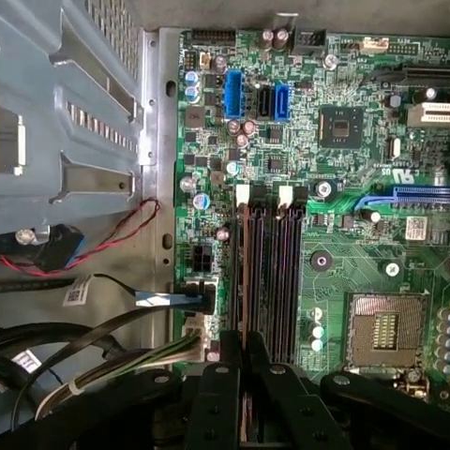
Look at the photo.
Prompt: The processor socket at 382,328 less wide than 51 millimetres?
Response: Yes.

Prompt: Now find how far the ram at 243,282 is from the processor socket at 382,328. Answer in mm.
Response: 84

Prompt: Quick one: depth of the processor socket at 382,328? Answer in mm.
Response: 205

